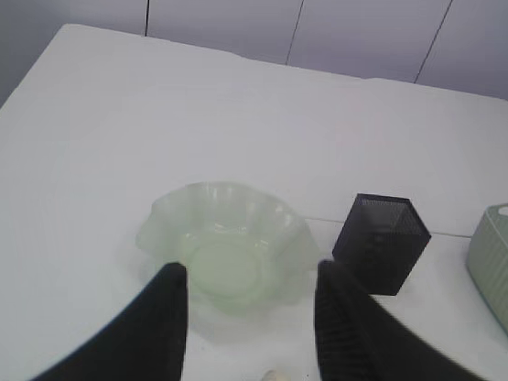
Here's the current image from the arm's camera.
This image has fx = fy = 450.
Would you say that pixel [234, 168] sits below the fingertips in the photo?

no

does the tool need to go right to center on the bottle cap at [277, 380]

yes

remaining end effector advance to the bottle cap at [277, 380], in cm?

22.6

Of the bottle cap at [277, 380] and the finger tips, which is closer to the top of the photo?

the finger tips

